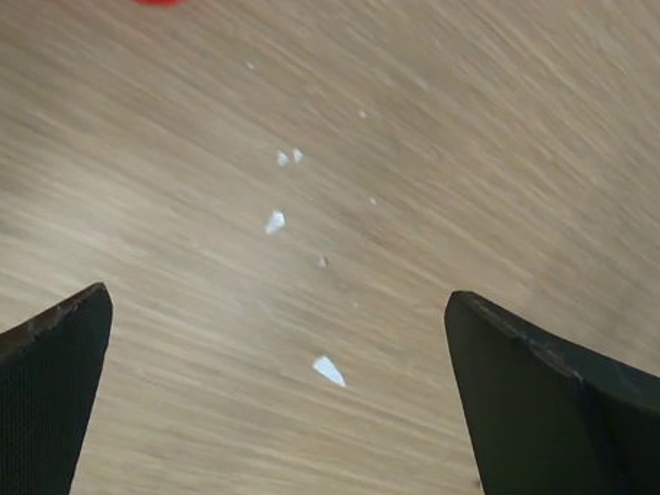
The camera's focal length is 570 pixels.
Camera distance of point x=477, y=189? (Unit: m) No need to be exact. 0.43 metres
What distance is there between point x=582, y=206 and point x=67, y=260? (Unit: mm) 396 millimetres
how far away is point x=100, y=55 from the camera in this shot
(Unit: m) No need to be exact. 0.29 metres
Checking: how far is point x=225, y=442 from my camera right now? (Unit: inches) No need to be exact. 16 inches
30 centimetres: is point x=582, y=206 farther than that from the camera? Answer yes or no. Yes
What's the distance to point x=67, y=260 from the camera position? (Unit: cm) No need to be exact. 32 centimetres
